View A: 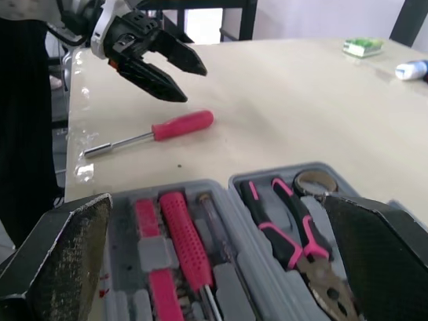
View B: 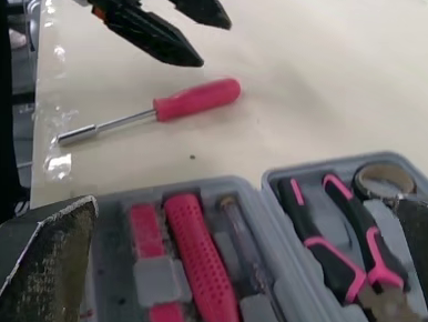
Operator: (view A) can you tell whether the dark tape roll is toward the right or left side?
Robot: right
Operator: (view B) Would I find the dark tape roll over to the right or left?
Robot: right
